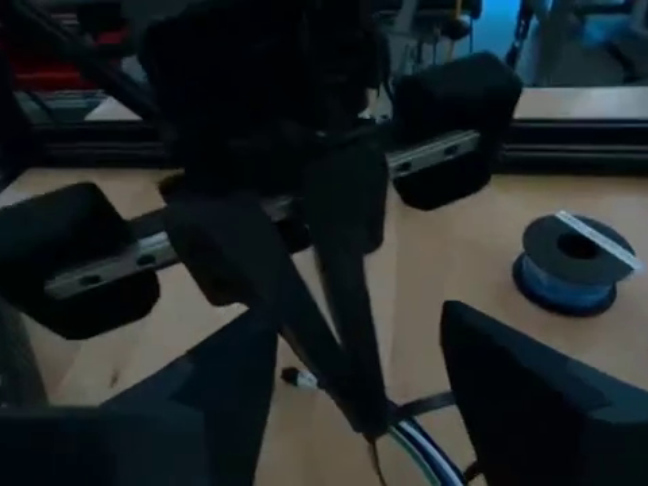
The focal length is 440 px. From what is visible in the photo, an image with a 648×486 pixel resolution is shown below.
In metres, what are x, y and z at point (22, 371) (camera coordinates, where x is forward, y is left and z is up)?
(0.281, 0.198, -0.084)

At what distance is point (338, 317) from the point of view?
0.467 ft

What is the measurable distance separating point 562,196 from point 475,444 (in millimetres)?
352

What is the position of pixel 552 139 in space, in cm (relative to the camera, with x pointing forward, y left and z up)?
(42.8, -22.4, 10.1)

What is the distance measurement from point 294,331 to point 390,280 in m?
0.20

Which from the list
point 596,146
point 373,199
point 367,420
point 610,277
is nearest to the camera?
point 367,420

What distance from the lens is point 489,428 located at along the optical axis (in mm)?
82

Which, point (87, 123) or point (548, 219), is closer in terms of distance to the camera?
point (548, 219)

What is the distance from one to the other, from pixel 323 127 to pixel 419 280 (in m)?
0.19

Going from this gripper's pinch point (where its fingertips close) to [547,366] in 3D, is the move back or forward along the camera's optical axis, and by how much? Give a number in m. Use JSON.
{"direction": "back", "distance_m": 0.038}

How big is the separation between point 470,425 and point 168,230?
11.0cm

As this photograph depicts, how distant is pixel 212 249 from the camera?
0.14 m

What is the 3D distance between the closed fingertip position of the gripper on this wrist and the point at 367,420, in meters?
0.04

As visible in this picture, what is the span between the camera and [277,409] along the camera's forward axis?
0.26 metres

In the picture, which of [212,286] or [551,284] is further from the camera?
[551,284]

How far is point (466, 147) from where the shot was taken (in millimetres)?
174

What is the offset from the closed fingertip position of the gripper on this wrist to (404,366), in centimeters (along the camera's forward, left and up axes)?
(16.5, -4.1, -5.8)

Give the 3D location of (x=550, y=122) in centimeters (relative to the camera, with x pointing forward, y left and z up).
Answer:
(43.9, -22.7, 12.1)

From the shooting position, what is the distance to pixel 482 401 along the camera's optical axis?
0.278 feet

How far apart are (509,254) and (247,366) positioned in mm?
303

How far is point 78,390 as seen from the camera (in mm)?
278

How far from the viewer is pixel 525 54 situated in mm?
2560

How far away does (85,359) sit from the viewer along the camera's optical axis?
0.968 feet

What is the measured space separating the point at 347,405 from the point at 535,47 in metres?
2.77

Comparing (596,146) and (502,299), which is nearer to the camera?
(502,299)

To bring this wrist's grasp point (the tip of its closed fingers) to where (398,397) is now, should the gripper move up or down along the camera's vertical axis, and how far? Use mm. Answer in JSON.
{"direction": "down", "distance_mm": 73}

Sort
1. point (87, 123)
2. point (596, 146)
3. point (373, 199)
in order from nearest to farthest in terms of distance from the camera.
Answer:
point (373, 199), point (596, 146), point (87, 123)
